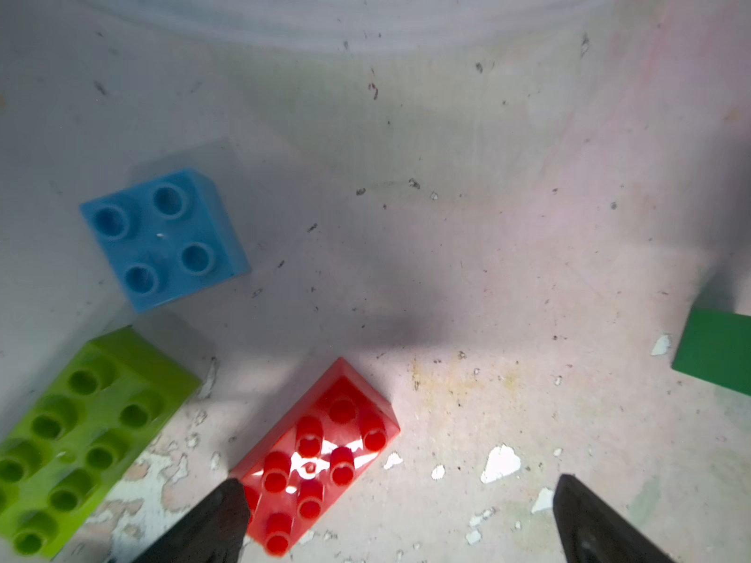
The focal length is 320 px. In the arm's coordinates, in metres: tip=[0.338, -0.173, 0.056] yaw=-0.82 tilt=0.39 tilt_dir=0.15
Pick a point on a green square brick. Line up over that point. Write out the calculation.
Green square brick: at (732, 350)
Going straight down, the gripper lands at: (386, 440)
Error right in the image ≈ 0.158 m
Error up in the image ≈ 0.021 m
Image right, in the arm's axes = (cos(yaw), sin(yaw)) = (cos(-0.82), sin(-0.82)) = (0.682, -0.731)
Image up, in the arm's axes = (-sin(yaw), cos(yaw)) = (0.731, 0.682)
Move = error right · image right + error up · image up = 0.158 · (0.682, -0.731) + 0.021 · (0.731, 0.682) = (0.123, -0.101) m
Goal = tip + move = (0.338, -0.173) + (0.123, -0.101) = (0.461, -0.274) m
Distance to move = √(0.123² + (-0.101)²) = 0.159 m
Lined up to begin with (within 0.02 m)? 0.159 ≥ 0.02, so no
